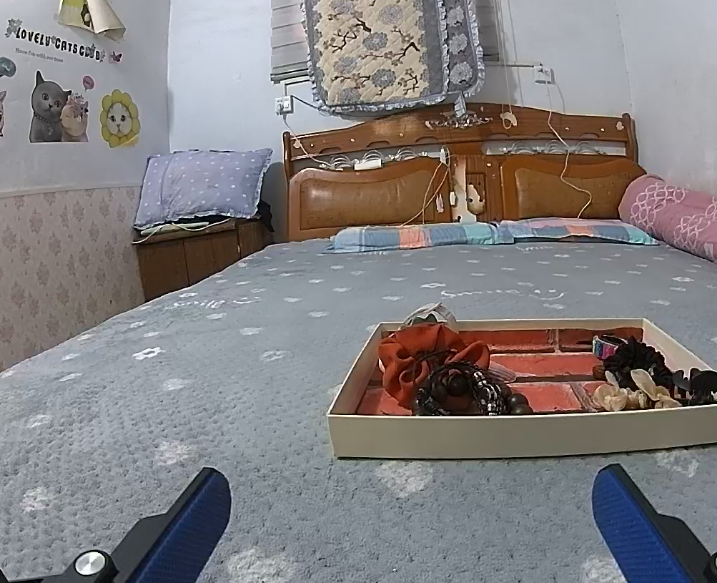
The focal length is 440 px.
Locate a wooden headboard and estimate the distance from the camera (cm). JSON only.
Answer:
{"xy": [452, 179], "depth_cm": 199.4}

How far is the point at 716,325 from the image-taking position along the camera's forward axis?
1.628 feet

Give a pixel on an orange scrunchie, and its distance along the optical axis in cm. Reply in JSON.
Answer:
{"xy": [417, 358], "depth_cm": 37.7}

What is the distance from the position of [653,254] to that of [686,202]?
1.356 ft

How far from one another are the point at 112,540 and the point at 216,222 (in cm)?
185.7

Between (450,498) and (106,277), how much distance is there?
6.519 ft

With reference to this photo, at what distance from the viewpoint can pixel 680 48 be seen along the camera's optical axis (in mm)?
1296

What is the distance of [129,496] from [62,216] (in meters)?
1.72

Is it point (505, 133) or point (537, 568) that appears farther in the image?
point (505, 133)

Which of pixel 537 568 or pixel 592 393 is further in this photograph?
pixel 592 393

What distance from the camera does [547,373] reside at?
1.347 feet

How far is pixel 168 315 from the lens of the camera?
0.84m

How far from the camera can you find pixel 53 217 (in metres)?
1.46

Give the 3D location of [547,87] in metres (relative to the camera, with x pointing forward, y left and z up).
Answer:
(1.956, -0.928, 1.081)

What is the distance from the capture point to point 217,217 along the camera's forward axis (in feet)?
6.40

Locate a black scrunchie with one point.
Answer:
(638,361)

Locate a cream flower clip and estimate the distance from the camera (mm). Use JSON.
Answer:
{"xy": [631, 397], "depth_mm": 301}

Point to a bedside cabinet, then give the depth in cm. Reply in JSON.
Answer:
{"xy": [194, 250], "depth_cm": 196.5}

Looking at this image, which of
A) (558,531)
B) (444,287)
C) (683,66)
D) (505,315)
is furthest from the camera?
(683,66)

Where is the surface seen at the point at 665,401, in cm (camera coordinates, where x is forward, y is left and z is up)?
(27.9, -24.1, -8.1)

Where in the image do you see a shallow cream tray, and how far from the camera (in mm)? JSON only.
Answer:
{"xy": [538, 433], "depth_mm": 269}

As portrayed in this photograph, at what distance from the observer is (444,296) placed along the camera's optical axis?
0.81m

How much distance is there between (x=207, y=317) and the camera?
2.613ft
